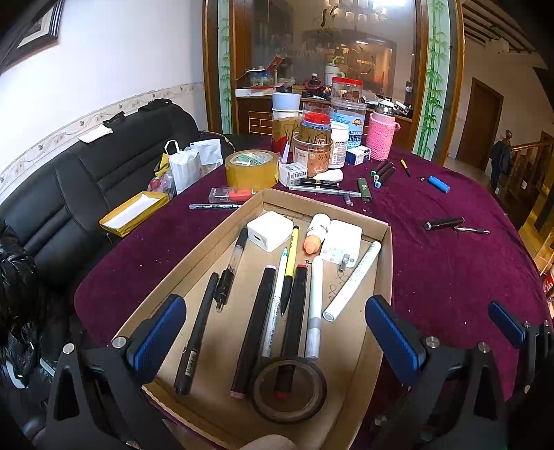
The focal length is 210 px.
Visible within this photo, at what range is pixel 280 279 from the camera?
9.22 inches

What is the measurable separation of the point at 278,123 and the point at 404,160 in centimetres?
45.9

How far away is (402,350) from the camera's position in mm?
66

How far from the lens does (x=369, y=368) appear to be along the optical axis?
14.0 cm

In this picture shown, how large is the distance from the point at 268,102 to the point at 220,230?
1.336 meters

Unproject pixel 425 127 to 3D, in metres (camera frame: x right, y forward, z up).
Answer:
(1.018, 1.054, 0.723)

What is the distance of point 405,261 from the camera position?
272 millimetres

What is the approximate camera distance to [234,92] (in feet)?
4.240

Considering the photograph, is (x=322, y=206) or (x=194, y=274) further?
(x=322, y=206)

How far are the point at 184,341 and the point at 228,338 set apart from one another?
0.151 feet

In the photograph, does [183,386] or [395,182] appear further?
[395,182]

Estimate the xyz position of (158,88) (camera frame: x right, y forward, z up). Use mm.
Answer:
(-872, 1120, 1072)

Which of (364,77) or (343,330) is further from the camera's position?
(364,77)

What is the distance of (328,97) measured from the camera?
109.9 centimetres

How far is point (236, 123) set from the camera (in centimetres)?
145.3

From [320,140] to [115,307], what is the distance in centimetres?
44.8

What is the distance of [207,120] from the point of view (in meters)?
1.554
